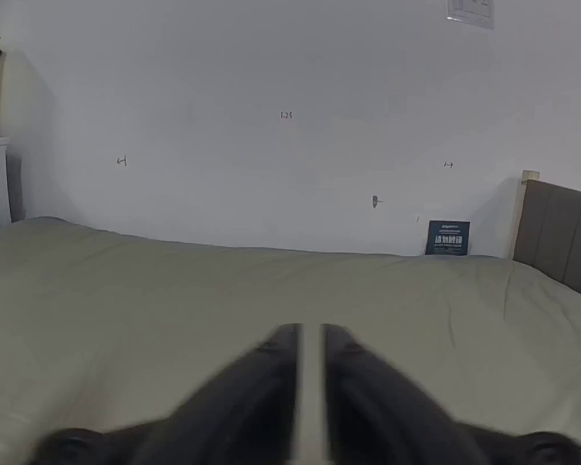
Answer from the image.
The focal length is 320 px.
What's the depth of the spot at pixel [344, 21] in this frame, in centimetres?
About 95.3 centimetres
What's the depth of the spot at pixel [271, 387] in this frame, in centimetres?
About 8.0 centimetres
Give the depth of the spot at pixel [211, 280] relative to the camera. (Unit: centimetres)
About 84.7 centimetres
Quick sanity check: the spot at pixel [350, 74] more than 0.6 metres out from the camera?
Yes
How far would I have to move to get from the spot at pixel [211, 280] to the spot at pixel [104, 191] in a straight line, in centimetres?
About 69.6 centimetres
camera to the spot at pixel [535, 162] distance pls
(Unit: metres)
About 1.048 metres
